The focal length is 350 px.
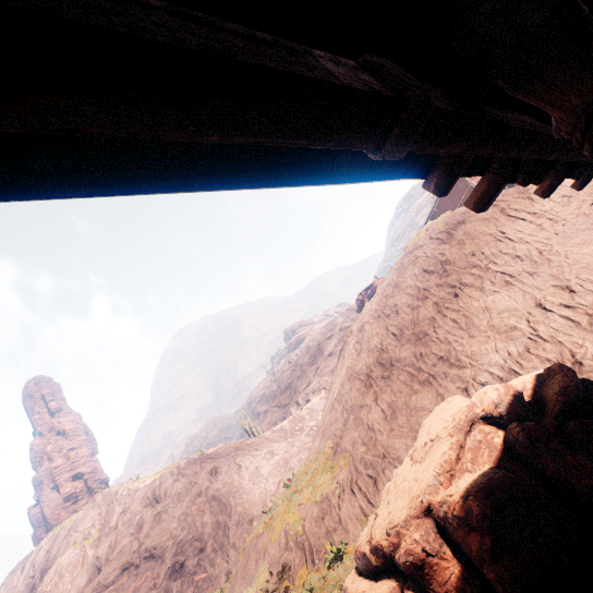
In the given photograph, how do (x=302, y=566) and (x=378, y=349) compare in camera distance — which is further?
(x=378, y=349)

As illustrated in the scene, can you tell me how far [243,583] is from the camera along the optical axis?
12922 mm

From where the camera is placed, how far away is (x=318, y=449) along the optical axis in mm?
16744

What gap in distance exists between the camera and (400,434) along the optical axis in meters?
11.7

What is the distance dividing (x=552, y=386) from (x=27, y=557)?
54909 mm

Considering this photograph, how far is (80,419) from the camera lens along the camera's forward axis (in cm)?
6313

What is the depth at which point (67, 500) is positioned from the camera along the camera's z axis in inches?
2080

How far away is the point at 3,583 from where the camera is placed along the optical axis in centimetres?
3710

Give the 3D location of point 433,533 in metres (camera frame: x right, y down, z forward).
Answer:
(1.66, 2.87, 3.97)

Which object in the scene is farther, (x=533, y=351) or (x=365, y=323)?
(x=365, y=323)

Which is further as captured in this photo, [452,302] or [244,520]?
[244,520]

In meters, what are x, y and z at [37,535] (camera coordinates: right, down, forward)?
(-38.32, 35.74, 51.66)

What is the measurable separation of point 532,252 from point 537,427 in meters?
9.29

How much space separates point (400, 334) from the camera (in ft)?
49.5

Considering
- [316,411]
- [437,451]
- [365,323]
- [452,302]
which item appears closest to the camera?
[437,451]

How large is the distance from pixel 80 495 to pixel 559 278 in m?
68.3

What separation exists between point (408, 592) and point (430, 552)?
0.55 meters

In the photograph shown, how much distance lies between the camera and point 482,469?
14.4 feet

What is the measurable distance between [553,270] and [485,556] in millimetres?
10220

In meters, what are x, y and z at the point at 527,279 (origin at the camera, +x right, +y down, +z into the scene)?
(7.66, -0.53, 11.25)

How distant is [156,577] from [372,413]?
66.5 feet

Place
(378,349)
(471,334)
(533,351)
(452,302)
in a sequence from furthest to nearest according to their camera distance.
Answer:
(378,349)
(452,302)
(471,334)
(533,351)

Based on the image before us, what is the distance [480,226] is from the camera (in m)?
13.8
